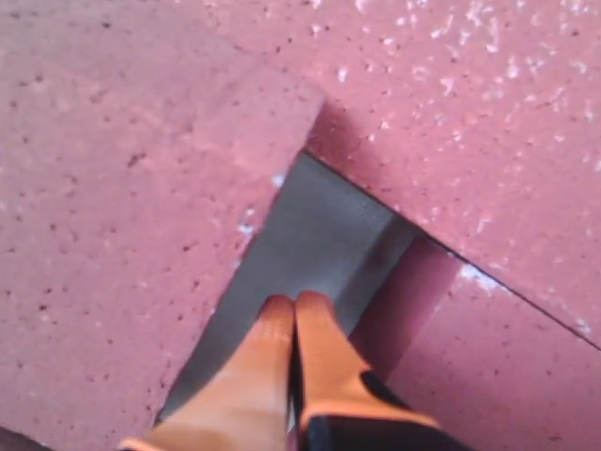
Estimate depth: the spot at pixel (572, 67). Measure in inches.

4.9 in

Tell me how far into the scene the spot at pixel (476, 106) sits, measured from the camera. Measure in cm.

12.6 cm

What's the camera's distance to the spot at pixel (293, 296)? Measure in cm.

17.9 cm

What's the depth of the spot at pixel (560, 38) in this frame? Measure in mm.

125 mm

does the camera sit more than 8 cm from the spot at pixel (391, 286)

yes

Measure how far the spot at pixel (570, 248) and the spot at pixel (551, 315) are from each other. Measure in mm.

20 mm

